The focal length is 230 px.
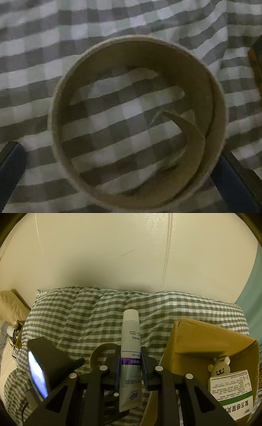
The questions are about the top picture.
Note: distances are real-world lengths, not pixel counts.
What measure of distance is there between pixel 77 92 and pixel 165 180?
0.063 m

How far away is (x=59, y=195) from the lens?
10.0 centimetres

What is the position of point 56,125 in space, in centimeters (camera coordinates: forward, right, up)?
(9.6, -3.2, -0.9)

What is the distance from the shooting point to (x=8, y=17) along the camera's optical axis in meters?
0.107

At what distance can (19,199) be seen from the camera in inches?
3.79

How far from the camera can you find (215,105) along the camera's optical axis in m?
0.107

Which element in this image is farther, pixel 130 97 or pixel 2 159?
pixel 130 97

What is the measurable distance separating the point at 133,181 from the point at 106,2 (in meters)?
0.105

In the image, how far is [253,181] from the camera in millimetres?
79

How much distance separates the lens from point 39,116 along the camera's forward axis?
0.105 meters

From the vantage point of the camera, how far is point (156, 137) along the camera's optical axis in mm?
116

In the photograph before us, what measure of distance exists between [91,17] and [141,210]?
0.105 m

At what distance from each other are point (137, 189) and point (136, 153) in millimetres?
19

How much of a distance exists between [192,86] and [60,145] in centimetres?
7.3

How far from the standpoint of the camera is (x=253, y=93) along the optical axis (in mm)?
138

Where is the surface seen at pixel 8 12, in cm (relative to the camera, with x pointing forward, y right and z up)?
(10.7, -7.0, 5.2)

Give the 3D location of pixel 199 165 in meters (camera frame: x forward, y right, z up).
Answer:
(0.104, 0.033, -0.029)

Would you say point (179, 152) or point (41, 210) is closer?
point (41, 210)

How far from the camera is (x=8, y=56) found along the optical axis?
0.104 metres

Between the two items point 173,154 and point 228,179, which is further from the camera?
point 173,154

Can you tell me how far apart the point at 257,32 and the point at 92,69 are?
0.427ft
